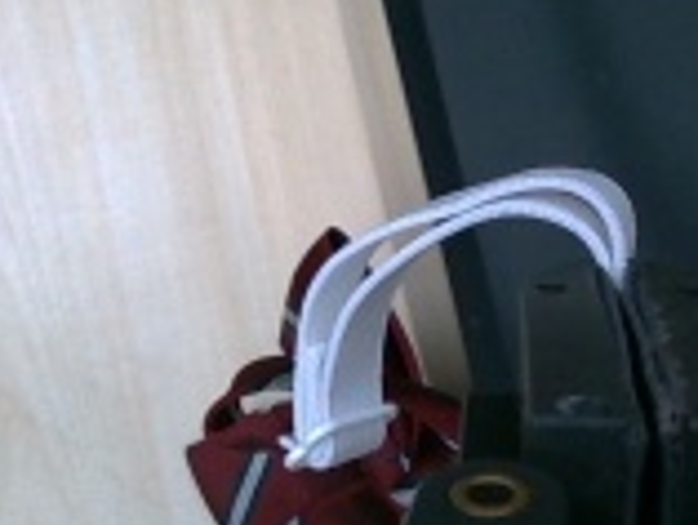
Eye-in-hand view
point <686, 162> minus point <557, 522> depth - 0.21 m
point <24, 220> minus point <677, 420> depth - 0.22 m
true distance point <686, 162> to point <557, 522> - 0.23 m
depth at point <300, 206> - 0.29 m
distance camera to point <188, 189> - 0.29 m
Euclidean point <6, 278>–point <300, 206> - 0.08 m
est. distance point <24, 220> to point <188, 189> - 0.05 m
